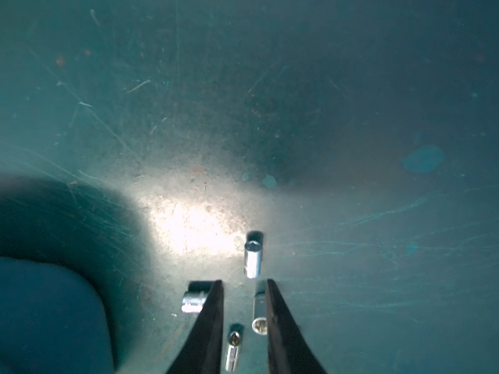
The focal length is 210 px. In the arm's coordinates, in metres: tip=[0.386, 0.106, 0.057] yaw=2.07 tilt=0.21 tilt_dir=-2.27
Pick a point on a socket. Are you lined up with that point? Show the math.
Socket: pixel (259, 309)
Where the gripper would land: (251, 251)
Gap right in the picture ≈ 0.006 m
Gap up in the picture ≈ -0.041 m
Picture right, in the arm's axes = (cos(yaw), sin(yaw)) = (cos(2.07), sin(2.07)) = (-0.479, 0.878)
Picture up, in the arm's axes = (-sin(yaw), cos(yaw)) = (-0.878, -0.479)
Move = gap right × picture right + gap up × picture up = 0.006 × (-0.479, 0.878) + (-0.041) × (-0.878, -0.479) = (0.033, 0.025) m
Goal = tip + move = (0.386, 0.106) + (0.033, 0.025) = (0.419, 0.131) m
Length of the move = √(0.033² + 0.025²) = 0.041 m
Lined up (within 0.02 m)? 0.041 ≥ 0.02, so no
